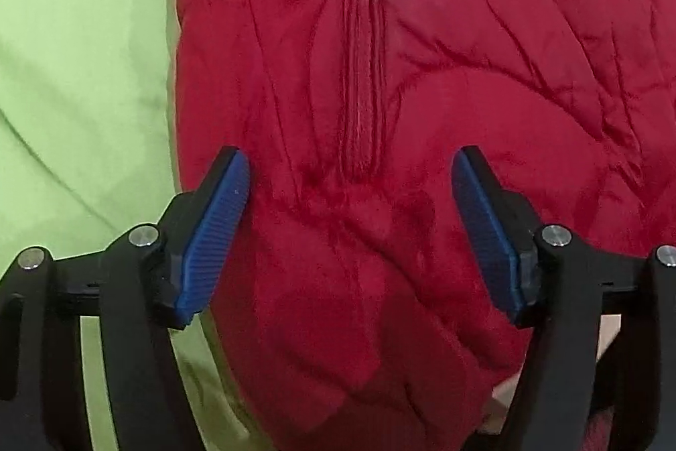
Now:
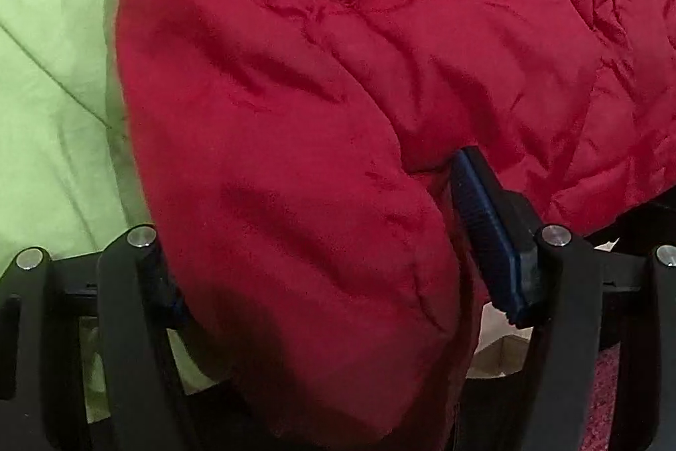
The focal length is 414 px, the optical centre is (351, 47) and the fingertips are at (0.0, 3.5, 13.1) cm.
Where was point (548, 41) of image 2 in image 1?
[550, 180]
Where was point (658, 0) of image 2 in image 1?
[670, 92]
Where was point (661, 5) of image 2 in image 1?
[673, 96]
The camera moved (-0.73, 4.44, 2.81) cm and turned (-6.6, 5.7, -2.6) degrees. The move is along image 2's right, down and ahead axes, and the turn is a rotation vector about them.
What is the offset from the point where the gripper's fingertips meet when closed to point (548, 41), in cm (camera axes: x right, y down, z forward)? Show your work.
Same point in image 1: (550, 180)
Lens distortion: too large to triangulate
Depth ≈ 14.6 cm
Right of the camera ≈ 7.6 cm
Down from the camera ≈ -0.2 cm
From the fingertips = (right, down, depth) − fingertips = (7.6, -0.2, 14.6) − (0.0, 3.5, 13.1) = (7.6, -3.7, 1.5) cm
Would the fingertips close on that exact spot? no
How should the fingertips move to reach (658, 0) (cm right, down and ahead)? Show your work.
Same point in image 1: (670, 92)
Lens distortion: too large to triangulate
Depth ≈ 21.6 cm
Right of the camera ≈ 20.3 cm
Down from the camera ≈ -3.1 cm
From the fingertips = (right, down, depth) − fingertips = (20.3, -3.1, 21.6) − (0.0, 3.5, 13.1) = (20.3, -6.6, 8.5) cm
Would the fingertips close on that exact spot? no
